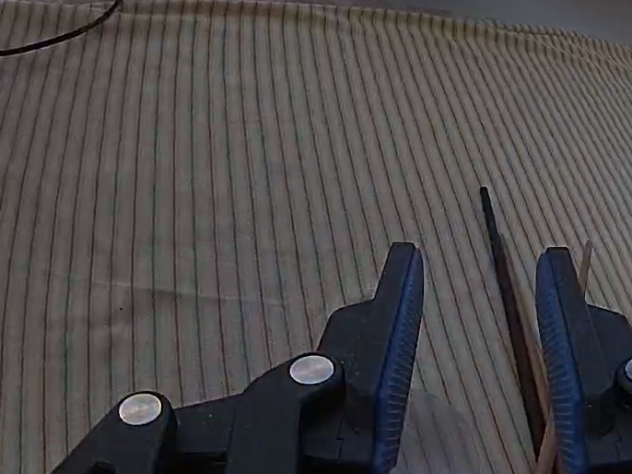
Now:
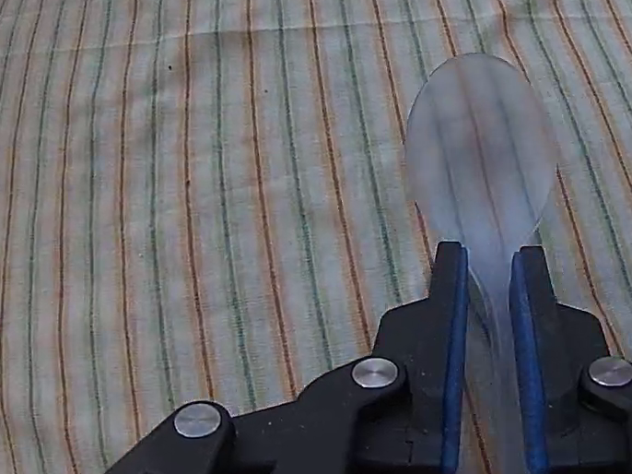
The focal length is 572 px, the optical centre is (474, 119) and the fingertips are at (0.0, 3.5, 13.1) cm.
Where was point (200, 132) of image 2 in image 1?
[142, 361]
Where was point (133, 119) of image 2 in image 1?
[95, 340]
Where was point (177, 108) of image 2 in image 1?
[126, 340]
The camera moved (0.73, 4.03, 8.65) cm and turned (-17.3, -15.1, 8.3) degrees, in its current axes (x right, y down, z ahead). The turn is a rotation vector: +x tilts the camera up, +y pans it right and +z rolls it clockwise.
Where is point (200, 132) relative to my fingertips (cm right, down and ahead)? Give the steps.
Same point in image 1: (142, 361)
Lens distortion: too large to triangulate
Estimated depth ≈ 13.4 cm
Right of the camera ≈ -7.0 cm
Down from the camera ≈ 0.3 cm
From the fingertips = (right, down, depth) − fingertips = (-7.0, 0.3, 13.4) − (0.0, 3.5, 13.1) = (-7.0, -3.2, 0.3) cm
Between the fingers? no
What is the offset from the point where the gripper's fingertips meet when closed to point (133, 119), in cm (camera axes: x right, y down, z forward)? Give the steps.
Same point in image 1: (95, 340)
Lens distortion: too large to triangulate
Estimated depth ≈ 13.1 cm
Right of the camera ≈ -9.0 cm
Down from the camera ≈ 0.0 cm
From the fingertips = (right, down, depth) − fingertips = (-9.0, 0.0, 13.1) − (0.0, 3.5, 13.1) = (-9.0, -3.5, 0.0) cm
Between the fingers? no
